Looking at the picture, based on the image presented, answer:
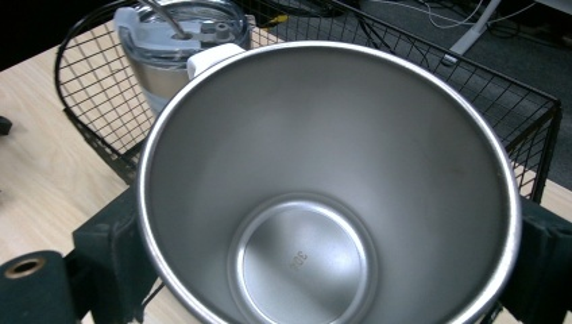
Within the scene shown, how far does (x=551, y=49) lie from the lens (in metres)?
1.671

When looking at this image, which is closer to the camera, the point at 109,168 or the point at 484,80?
the point at 109,168

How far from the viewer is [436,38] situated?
1.638 meters

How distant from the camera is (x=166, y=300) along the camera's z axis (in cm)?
26.5

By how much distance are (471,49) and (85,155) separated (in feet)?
6.228

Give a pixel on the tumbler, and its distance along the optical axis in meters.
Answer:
(177, 42), 0.198 meters

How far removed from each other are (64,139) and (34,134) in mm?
38

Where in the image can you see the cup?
(331,188)

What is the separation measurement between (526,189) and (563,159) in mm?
1279

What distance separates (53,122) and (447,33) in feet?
6.318

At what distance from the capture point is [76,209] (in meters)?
0.306

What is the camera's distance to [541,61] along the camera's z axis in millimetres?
1599

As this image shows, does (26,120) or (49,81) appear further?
(49,81)

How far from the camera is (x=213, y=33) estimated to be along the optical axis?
0.680 ft

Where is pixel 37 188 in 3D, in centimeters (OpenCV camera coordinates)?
(-27.0, 2.9, 31.6)

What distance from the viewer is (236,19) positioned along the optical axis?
0.704 ft

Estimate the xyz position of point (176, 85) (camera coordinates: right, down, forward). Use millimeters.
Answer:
(-72, -50, 192)

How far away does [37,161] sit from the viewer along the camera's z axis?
13.17 inches

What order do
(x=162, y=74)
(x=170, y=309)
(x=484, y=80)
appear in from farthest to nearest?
(x=484, y=80), (x=170, y=309), (x=162, y=74)
